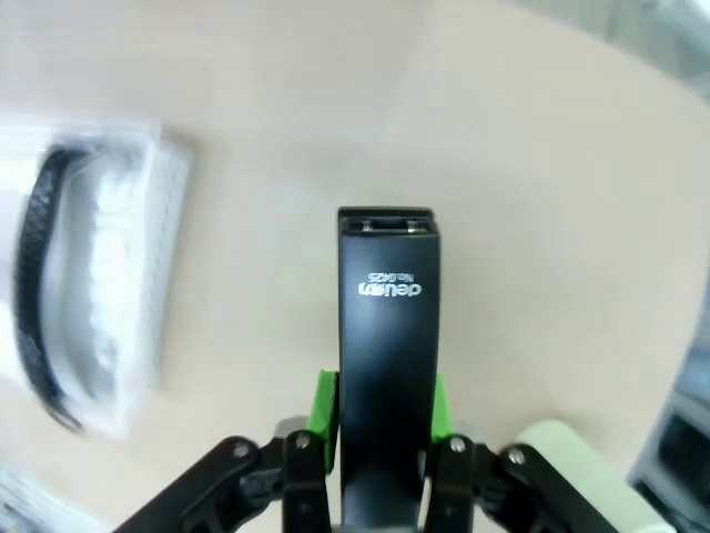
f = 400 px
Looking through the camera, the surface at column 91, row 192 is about 221 millimeters away.
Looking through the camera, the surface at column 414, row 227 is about 104 millimeters away.
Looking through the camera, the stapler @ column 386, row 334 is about 103 millimeters away.
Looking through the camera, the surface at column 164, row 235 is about 267 millimeters away.
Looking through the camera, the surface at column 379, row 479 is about 111 millimeters away.
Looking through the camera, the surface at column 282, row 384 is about 297 millimeters away.
